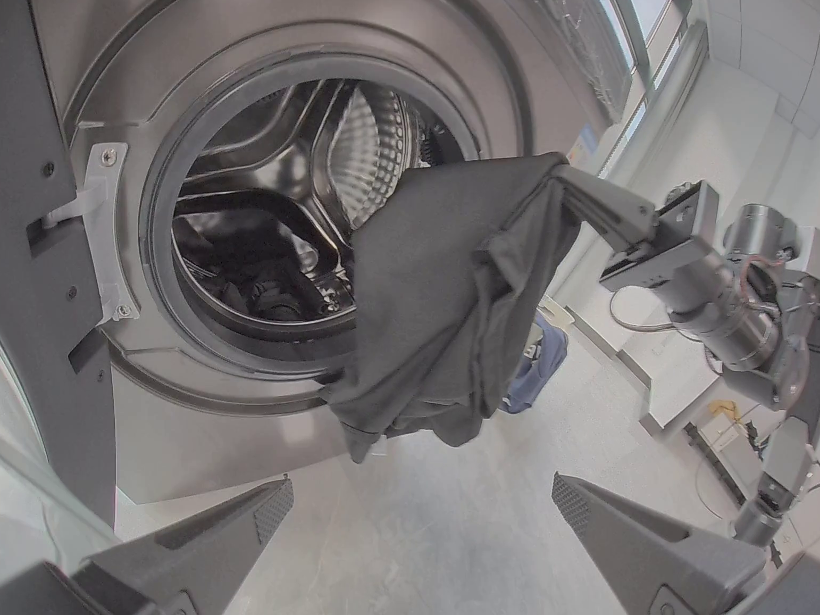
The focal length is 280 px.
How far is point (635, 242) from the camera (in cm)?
13.5
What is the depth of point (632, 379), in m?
2.02
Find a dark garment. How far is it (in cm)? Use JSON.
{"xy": [454, 265], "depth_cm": 15.6}
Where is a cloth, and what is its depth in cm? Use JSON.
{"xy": [543, 356], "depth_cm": 67.8}
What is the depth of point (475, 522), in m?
0.58
